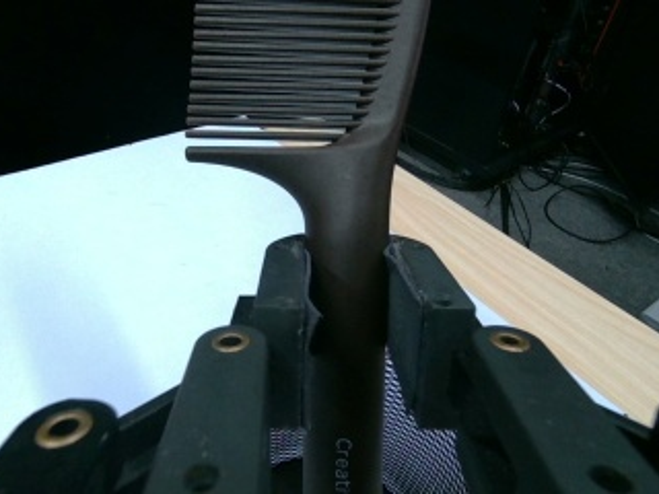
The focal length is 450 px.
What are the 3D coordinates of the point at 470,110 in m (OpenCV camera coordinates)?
(0.451, -0.440, 1.458)

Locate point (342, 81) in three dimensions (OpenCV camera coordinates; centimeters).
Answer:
(0.2, -2.9, 7.9)

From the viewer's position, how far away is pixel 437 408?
0.075 metres

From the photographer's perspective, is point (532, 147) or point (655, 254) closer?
point (655, 254)

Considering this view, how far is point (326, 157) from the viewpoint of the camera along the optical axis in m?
0.077

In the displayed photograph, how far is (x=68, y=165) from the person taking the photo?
1.226 ft

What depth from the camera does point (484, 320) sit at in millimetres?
277

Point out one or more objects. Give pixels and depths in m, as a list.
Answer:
- dark comb (349,155): 0.077 m

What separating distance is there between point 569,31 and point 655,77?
305 mm

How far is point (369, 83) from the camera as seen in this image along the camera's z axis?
79mm

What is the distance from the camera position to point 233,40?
7.8 cm

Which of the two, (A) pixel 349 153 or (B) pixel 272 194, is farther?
(B) pixel 272 194

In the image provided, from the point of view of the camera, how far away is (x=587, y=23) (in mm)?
1492

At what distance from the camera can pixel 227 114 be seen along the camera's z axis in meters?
0.079

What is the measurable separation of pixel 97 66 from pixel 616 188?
64.11 inches

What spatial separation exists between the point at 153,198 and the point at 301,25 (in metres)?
0.301

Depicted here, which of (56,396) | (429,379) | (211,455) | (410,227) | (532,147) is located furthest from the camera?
(532,147)

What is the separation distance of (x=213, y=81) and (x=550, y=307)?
0.972ft
